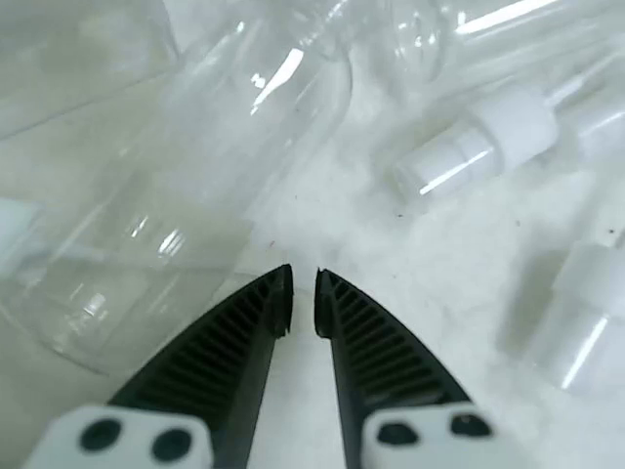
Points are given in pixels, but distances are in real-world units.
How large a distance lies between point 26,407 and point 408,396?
11.9 centimetres

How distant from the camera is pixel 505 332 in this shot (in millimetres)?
144

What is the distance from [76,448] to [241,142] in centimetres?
9.6

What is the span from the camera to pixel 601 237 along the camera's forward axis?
0.147 metres

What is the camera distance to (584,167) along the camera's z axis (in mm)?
147

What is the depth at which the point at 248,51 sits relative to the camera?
0.141m

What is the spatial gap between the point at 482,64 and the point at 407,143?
0.036m

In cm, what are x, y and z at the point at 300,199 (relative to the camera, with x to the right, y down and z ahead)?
(-0.7, -1.1, 14.1)

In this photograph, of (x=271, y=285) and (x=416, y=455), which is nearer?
(x=416, y=455)

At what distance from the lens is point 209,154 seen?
0.457ft

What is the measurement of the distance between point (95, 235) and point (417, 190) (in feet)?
0.326

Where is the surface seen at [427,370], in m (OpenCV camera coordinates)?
(0.022, 0.028, 0.092)

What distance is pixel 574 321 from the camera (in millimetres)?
130

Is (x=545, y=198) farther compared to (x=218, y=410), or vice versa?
(x=545, y=198)

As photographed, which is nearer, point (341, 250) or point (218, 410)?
point (218, 410)

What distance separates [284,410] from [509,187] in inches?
4.02

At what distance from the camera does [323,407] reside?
139mm

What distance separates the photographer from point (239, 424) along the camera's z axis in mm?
89

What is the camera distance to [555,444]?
144 millimetres

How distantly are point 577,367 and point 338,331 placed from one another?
0.076 m

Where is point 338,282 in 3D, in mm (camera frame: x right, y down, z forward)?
(4, 14, 125)
